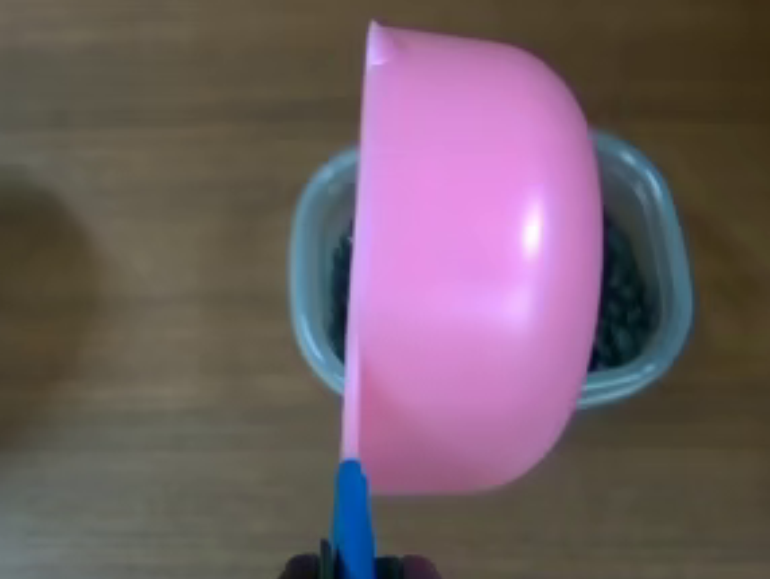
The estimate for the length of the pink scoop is 6.0 centimetres.
